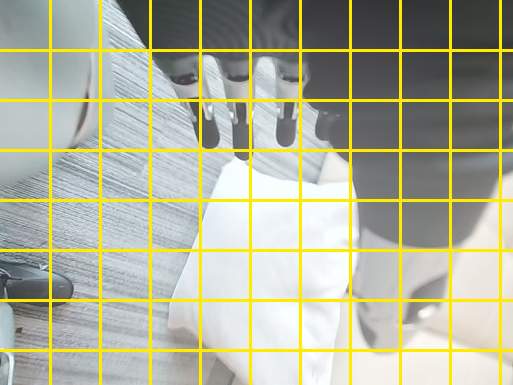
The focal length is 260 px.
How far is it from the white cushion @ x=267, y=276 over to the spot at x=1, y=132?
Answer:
13 inches
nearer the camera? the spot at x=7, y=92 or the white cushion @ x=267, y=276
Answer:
the spot at x=7, y=92
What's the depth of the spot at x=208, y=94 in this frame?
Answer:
6 inches
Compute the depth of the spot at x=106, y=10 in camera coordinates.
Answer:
21 inches
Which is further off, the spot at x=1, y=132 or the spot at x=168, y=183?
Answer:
the spot at x=168, y=183
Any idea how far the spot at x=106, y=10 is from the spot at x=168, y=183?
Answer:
14 inches
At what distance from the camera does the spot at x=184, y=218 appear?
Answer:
24 inches
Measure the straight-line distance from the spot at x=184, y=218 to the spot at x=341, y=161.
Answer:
16 inches
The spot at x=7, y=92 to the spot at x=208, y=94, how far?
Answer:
6 inches
